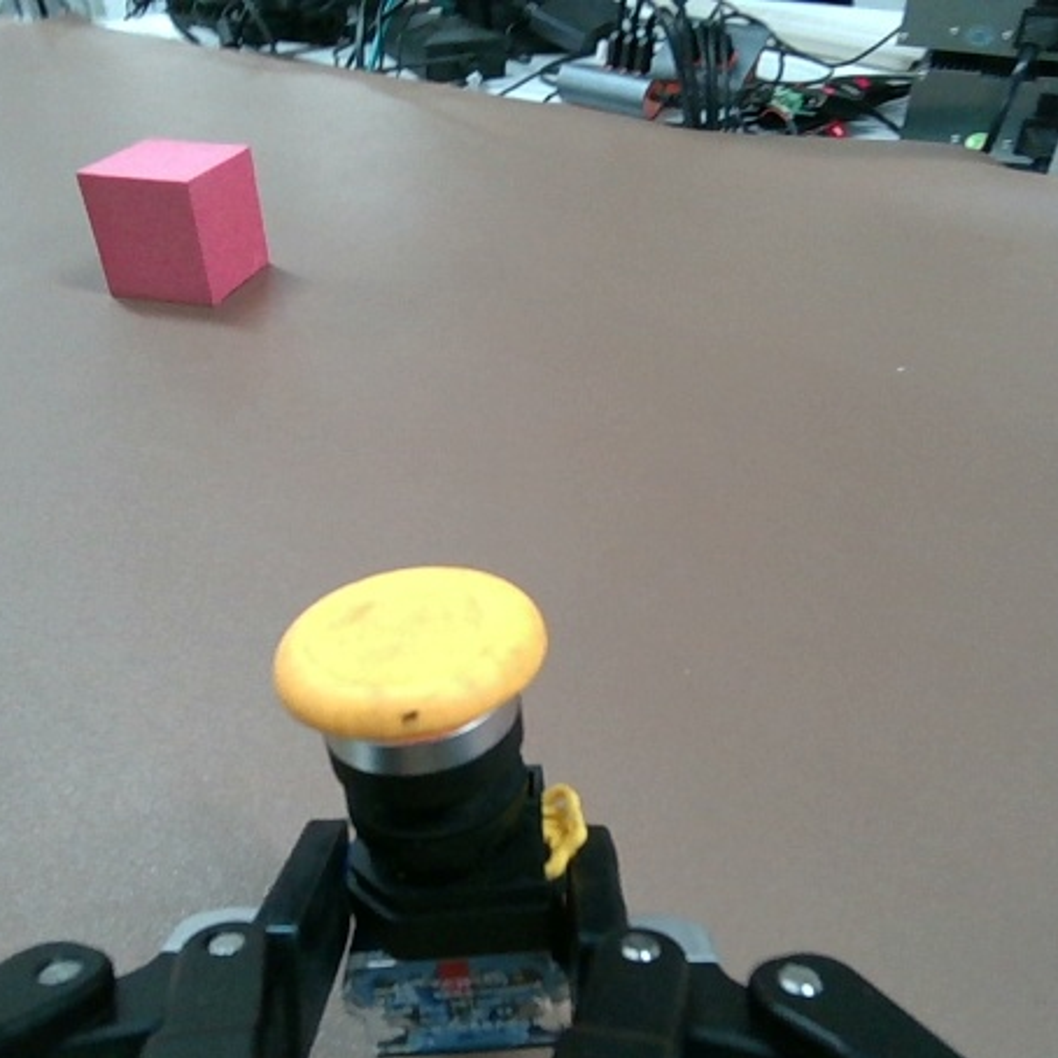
<question>Width across the red cube seen at (178, 222), please. Round it. Tell me briefly.</question>
<answer>Around 8 cm across.</answer>
<question>Width across the button seen at (413, 646), please. Round it. Tell me briefly.</question>
<answer>Around 4 cm across.</answer>
<question>what depth is the button seen at (413, 646) at
Round it. Tell me briefly.</question>
<answer>I'd estimate 12 cm.</answer>
<question>How far away from the viewer does the red cube seen at (178, 222) sit? Round it. Tell me briefly.</question>
<answer>Roughly 41 cm from the viewpoint.</answer>
